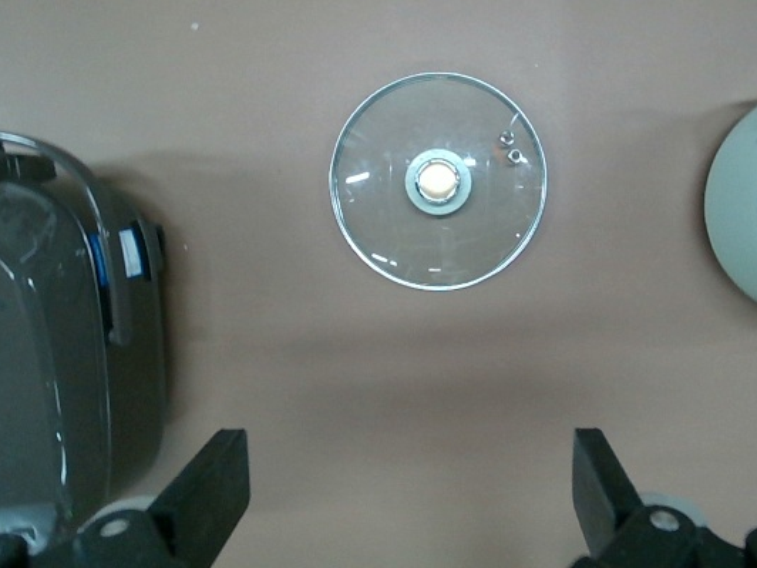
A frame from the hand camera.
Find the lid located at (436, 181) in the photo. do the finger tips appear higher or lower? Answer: lower
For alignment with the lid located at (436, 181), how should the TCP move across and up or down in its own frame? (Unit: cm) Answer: 0.2 centimetres left; 7.9 centimetres up
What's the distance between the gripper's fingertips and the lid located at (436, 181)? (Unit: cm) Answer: 42.0 centimetres
